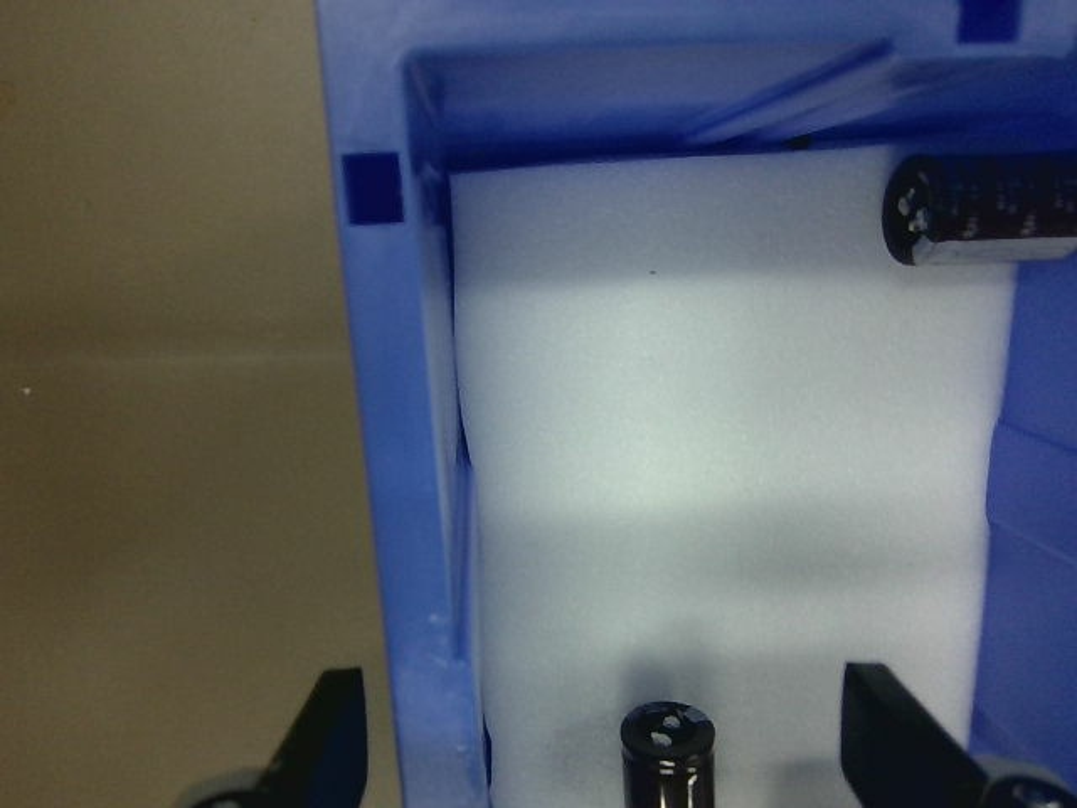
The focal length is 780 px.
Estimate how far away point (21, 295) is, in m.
0.24
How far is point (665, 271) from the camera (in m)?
0.25
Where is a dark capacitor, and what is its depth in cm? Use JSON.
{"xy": [667, 739], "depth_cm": 24.7}
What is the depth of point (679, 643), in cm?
27.0
